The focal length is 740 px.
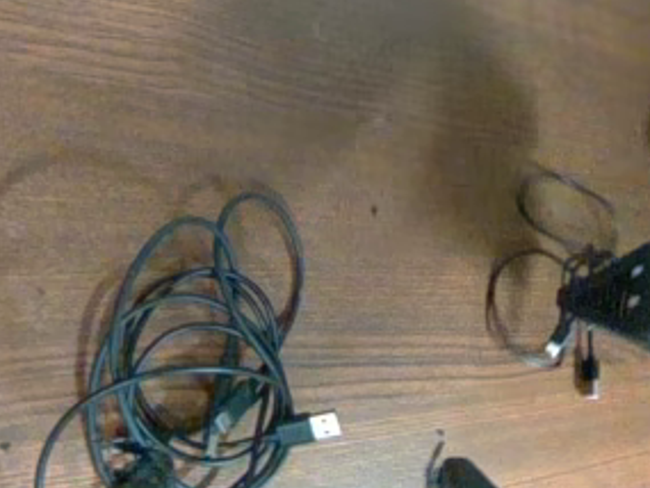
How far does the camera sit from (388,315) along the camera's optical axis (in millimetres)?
454

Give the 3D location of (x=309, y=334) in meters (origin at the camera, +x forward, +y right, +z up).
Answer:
(0.415, -0.009, -0.050)

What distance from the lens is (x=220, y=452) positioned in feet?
1.213

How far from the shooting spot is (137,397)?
347 mm

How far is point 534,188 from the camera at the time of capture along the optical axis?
0.564 metres

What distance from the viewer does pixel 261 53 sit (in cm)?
42.3

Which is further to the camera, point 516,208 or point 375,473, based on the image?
point 516,208

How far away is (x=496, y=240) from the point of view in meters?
0.528

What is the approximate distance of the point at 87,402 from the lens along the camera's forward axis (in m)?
0.329

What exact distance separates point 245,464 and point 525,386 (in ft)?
0.767

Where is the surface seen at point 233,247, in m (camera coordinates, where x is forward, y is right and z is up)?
(0.393, -0.048, -0.002)

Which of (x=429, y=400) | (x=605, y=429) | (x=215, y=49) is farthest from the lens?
(x=605, y=429)

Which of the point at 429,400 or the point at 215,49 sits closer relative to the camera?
the point at 215,49

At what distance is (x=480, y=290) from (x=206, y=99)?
232 millimetres

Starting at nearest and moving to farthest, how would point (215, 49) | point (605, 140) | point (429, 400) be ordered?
1. point (215, 49)
2. point (429, 400)
3. point (605, 140)

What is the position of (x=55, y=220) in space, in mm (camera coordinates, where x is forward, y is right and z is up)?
(336, -123, 11)

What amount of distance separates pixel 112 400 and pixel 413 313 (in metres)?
0.201

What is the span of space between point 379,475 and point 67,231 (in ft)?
0.738

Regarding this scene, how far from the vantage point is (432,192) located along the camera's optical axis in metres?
0.493

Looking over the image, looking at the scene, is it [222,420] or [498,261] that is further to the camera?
[498,261]

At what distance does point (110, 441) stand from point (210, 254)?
4.10 inches

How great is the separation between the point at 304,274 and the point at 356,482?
12.1 centimetres

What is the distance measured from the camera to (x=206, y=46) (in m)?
0.400
